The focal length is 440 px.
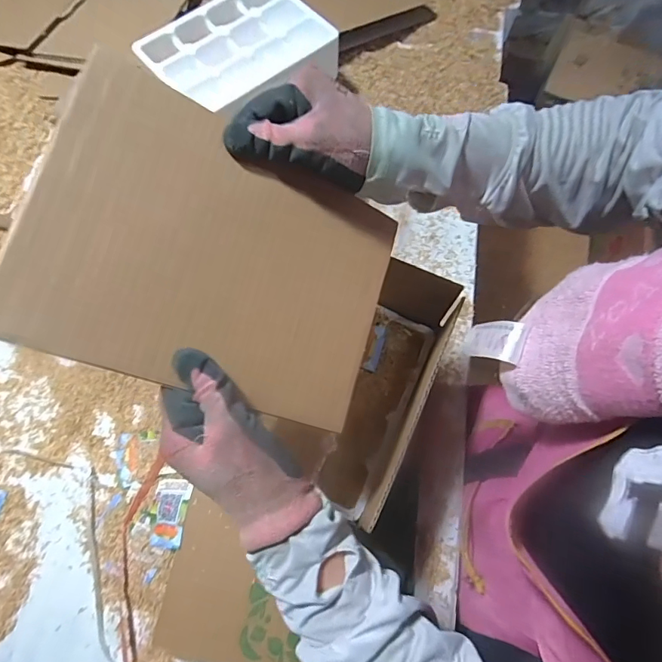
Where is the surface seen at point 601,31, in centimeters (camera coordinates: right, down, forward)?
(93.3, -103.7, 157.3)

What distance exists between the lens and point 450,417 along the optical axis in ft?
2.040

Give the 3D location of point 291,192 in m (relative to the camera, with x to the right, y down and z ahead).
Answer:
(-0.029, -0.099, 0.317)

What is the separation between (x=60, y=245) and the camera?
248 millimetres

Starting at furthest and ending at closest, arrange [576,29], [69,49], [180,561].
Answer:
[576,29], [69,49], [180,561]

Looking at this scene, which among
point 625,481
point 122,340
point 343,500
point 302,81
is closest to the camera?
point 625,481

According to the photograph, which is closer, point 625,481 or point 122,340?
point 625,481

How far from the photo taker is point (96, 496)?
582mm

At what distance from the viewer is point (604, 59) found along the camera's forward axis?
138.6cm

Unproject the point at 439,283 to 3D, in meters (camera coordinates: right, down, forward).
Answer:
(0.112, -0.049, 0.465)

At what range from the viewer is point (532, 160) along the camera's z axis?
323 mm

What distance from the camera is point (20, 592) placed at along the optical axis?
1.773ft

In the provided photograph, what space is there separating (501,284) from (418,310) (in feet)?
3.580

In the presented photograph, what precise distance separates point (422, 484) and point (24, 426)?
1.846 ft

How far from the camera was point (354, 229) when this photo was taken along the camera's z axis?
34.2 cm

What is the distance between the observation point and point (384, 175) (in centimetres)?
30.2

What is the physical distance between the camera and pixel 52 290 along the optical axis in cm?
24.3

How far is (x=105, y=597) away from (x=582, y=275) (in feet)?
2.060

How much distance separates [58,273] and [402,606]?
27.4 centimetres

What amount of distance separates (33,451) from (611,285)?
0.696 m

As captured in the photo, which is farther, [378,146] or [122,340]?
[378,146]

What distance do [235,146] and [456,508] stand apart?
511mm

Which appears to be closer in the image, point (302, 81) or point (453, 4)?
point (302, 81)
